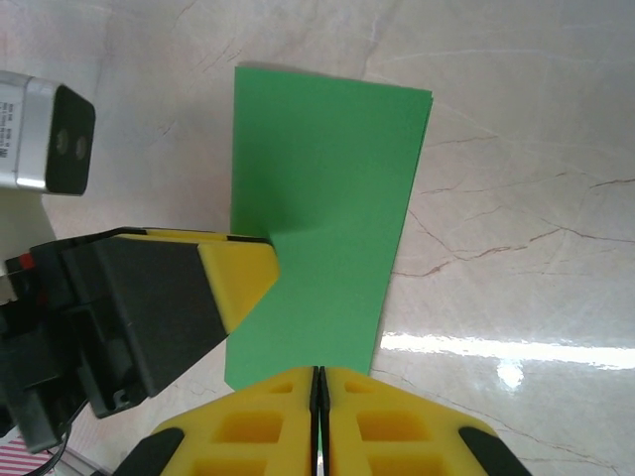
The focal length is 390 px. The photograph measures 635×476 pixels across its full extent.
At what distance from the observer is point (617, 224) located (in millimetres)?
116

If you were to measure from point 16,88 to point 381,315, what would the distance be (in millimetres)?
169

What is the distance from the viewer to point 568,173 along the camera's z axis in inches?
4.72

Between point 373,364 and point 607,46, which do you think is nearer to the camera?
point 607,46

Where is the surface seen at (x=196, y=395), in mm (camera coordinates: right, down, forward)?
(-88, 119, 296)

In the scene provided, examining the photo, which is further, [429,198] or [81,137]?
[81,137]

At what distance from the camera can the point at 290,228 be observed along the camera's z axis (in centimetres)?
19.4

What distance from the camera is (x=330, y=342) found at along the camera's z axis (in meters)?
0.198

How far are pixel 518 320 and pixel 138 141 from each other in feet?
0.785

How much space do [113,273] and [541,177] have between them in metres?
0.146

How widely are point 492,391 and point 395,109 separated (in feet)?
0.382

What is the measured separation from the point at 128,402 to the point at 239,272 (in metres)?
0.062

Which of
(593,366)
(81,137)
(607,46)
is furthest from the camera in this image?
(81,137)

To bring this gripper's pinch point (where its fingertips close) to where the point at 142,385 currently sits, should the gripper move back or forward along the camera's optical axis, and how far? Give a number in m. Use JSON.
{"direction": "forward", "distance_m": 0.048}

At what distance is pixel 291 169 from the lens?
0.600ft

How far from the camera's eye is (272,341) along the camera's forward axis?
225 millimetres

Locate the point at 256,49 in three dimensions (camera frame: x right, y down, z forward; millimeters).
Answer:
(-26, -87, 178)

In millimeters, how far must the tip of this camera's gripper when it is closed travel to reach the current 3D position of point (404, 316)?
85

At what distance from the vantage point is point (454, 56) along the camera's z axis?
5.12 inches

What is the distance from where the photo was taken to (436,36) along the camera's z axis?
13.2cm

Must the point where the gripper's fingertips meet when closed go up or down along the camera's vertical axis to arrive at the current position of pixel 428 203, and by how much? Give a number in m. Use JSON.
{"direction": "up", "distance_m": 0.049}

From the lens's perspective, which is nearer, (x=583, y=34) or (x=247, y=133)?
(x=583, y=34)

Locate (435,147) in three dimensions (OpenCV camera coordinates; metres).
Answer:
(0.045, -0.034, 0.142)

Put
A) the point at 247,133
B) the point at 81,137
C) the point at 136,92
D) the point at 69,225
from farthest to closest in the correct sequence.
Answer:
the point at 69,225
the point at 136,92
the point at 247,133
the point at 81,137

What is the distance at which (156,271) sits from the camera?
137 mm

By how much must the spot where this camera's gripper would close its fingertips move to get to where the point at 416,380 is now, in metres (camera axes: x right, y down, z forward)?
(0.045, 0.028, 0.081)
